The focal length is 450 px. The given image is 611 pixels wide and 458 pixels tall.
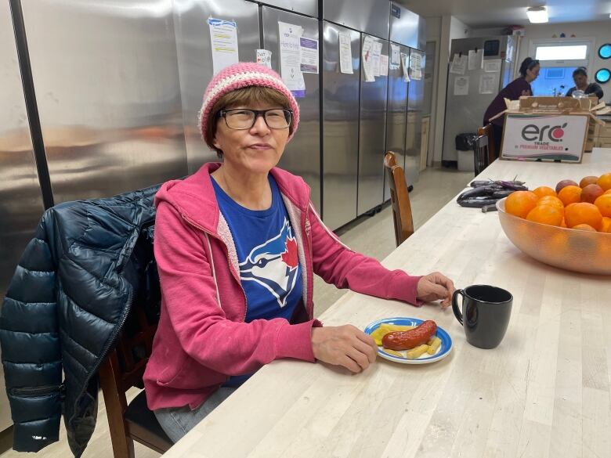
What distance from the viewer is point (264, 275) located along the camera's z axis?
1123 millimetres

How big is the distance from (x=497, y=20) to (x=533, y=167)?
6800mm

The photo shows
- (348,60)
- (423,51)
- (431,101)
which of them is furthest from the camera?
(431,101)

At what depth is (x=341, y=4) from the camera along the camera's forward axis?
356 cm

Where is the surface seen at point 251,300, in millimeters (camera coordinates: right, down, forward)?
(-131, 174, 1105)

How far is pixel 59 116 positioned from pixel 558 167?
2619 millimetres

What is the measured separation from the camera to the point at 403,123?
5.30 m

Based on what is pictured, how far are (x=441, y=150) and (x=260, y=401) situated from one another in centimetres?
782

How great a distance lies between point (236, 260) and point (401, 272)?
0.40 metres

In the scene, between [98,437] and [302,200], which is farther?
[98,437]

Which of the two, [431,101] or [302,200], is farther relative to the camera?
[431,101]

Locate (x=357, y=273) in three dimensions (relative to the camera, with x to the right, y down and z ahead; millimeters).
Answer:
(138, 118, 1194)

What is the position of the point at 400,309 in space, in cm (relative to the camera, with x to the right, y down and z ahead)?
(22, 19, 105)

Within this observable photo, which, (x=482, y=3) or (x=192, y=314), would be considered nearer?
(x=192, y=314)

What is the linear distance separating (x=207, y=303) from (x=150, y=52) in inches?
61.9

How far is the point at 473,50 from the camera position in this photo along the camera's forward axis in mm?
7246

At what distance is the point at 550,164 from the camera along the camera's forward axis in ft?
9.16

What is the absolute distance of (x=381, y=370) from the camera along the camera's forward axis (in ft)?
2.65

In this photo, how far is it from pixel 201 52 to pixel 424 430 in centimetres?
217

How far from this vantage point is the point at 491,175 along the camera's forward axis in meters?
2.48

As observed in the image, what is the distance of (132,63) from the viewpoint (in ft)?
6.51

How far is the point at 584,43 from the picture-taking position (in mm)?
8781

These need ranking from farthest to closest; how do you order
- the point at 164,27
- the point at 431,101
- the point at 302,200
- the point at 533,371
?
the point at 431,101
the point at 164,27
the point at 302,200
the point at 533,371
